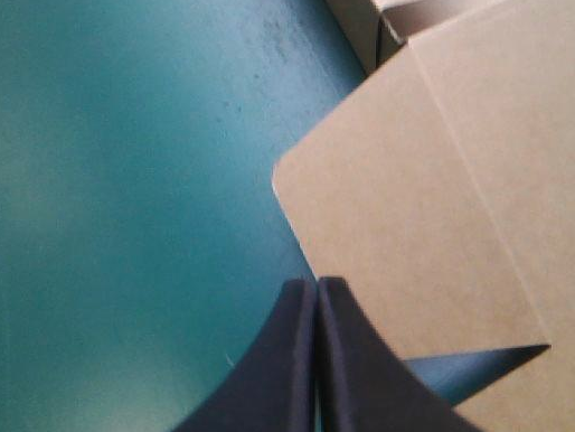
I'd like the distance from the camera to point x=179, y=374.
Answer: 0.351 m.
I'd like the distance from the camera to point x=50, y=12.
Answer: 0.419 m.
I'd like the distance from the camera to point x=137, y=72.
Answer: 0.402 m.
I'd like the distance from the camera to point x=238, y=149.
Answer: 0.381 m.
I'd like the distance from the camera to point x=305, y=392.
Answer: 0.082 m.
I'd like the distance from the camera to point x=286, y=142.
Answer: 0.378 m.
